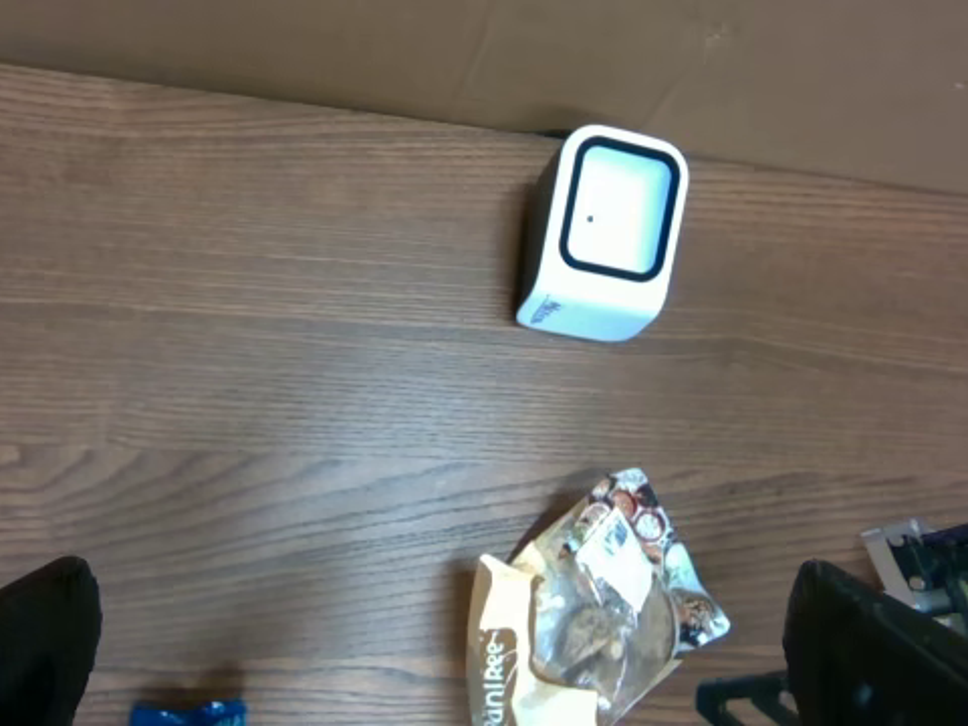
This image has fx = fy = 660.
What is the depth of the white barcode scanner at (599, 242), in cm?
43.1
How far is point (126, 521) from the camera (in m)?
0.385
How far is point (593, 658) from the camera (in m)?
0.405
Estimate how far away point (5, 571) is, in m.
0.366
